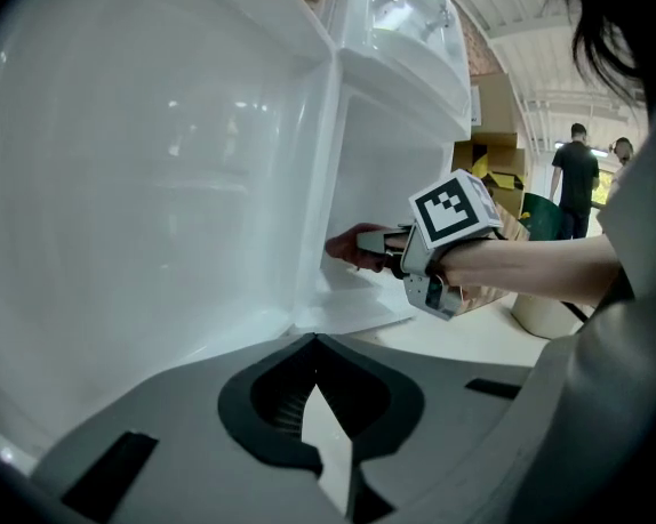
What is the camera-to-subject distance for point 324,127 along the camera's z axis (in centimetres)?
14.8

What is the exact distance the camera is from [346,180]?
0.388m

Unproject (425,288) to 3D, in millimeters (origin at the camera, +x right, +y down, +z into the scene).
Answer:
(115, 32, 189)

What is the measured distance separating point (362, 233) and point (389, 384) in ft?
0.780

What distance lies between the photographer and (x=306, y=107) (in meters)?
0.137

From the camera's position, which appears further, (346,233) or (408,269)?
(346,233)

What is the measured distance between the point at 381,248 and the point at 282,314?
16.0 centimetres

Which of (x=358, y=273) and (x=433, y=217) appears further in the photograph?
(x=358, y=273)

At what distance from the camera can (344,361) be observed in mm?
77

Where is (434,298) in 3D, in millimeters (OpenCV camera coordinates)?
(126, 44, 187)

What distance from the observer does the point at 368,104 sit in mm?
186

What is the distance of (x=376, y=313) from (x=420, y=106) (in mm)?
351

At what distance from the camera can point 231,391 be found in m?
0.049

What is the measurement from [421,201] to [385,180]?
0.282m

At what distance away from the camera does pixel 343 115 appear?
0.173 meters

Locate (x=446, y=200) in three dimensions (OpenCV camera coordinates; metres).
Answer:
(0.120, -0.060, 0.149)

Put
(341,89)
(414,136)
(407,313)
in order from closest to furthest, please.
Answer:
(341,89) → (414,136) → (407,313)

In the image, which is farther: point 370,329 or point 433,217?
point 370,329

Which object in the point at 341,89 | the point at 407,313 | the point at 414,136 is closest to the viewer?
the point at 341,89

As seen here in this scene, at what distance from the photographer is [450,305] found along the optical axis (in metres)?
0.182

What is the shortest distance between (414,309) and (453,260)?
0.664 feet

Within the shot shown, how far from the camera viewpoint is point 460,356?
297mm

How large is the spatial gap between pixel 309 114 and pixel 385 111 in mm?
145
